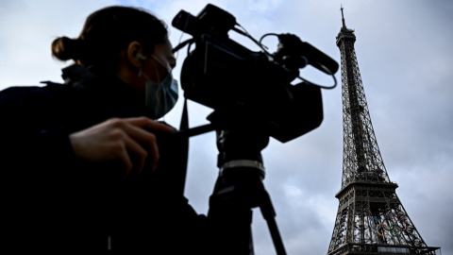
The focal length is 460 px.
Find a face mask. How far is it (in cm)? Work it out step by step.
Location: (159, 92)
Endpoints: (153, 55), (162, 115)
Apparent size = sqrt((162 - 153)^2 + (115 - 55)^2) = 61 px
True size: about 13.1 cm
Depth = focal length * true size / apparent size = 460 * 13.1 / 61 = 98.8 cm
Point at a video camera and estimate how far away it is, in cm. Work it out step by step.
Location: (251, 76)
Endpoints: (172, 23), (321, 111)
Apparent size = sqrt((321 - 172)^2 + (111 - 23)^2) = 173 px
True size: about 35.4 cm
Depth = focal length * true size / apparent size = 460 * 35.4 / 173 = 94.1 cm
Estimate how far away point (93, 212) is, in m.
0.720
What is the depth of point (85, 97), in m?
0.800
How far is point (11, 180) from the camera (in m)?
0.634
